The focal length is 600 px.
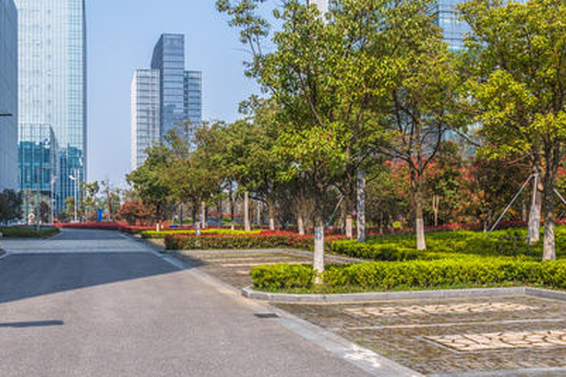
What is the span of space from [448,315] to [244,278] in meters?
7.61

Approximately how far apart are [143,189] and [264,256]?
125ft

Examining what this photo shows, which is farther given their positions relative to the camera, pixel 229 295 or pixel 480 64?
pixel 480 64

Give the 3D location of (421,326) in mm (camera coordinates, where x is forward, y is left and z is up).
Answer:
(10392, -2323, -2360)

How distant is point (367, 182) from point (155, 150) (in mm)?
30444

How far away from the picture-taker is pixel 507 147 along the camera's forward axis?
62.7 feet

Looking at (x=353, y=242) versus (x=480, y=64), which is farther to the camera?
(x=353, y=242)

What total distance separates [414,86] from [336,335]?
46.4ft

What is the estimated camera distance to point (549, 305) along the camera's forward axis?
13190 millimetres

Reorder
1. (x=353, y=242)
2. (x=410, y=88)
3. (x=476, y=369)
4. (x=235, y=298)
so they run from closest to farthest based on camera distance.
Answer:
(x=476, y=369)
(x=235, y=298)
(x=410, y=88)
(x=353, y=242)

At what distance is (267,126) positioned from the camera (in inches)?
1576

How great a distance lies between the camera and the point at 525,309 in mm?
12502

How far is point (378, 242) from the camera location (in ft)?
88.9

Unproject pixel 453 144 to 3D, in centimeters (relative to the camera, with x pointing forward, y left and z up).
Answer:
(3276, -892, 229)

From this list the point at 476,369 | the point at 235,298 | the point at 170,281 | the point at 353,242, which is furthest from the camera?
the point at 353,242

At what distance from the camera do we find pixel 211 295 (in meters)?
14.1

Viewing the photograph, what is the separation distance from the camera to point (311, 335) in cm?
937

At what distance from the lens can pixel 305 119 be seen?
16390 mm

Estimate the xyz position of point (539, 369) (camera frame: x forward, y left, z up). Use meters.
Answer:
(7.42, -3.03, -2.16)

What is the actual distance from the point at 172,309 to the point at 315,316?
285cm

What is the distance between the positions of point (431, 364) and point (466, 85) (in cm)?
1368

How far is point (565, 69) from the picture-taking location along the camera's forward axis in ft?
61.1
